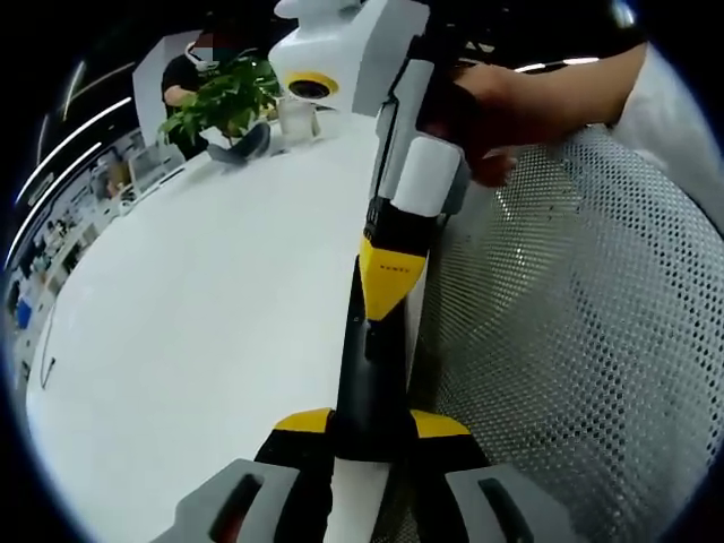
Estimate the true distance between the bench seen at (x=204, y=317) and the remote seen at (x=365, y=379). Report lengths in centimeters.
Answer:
Around 16.0 centimeters
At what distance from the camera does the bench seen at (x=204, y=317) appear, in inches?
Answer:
Around 6.8 inches
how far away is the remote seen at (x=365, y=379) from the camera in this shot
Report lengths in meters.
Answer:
Around 0.115 meters
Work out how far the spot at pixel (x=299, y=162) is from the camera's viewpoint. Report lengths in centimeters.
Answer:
Around 41.2 centimeters
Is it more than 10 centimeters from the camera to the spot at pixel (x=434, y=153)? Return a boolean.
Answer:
False
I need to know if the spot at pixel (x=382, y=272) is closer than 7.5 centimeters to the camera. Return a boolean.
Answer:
False
